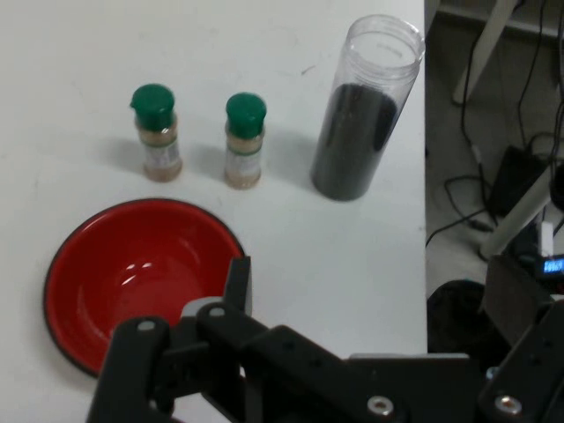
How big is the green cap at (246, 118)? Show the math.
Physical size ≈ 4.0 cm
Edge pixels: (246, 92), (246, 138)
Apparent size = 138 − 92 = 46 px
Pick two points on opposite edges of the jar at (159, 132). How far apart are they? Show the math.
Physical size ≈ 3.3 cm
Edge pixels: (139, 136), (176, 129)
Apparent size = √((176 − 139)² + (136 − 129)²) = 38 px
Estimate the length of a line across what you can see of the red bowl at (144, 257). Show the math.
Physical size ≈ 15.1 cm
Edge pixels: (47, 325), (216, 218)
Apparent size = √((216 − 47)² + (325 − 218)²) = 200 px
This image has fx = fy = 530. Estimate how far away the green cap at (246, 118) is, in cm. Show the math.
Depth = focal length × physical size / apparent size = 530 × 4.0 / 46 = 46.1 cm
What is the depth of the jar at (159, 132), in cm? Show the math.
Depth = focal length × physical size / apparent size = 530 × 3.3 / 38 = 46.0 cm
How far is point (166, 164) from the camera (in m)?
0.513
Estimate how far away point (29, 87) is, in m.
0.582
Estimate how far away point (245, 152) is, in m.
0.490
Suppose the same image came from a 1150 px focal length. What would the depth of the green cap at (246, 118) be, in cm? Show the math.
Depth = focal length × physical size / apparent size = 1150 × 4.0 / 46 = 100.0 cm
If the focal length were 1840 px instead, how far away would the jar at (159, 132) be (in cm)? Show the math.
Depth = focal length × physical size / apparent size = 1840 × 3.3 / 38 = 159.8 cm
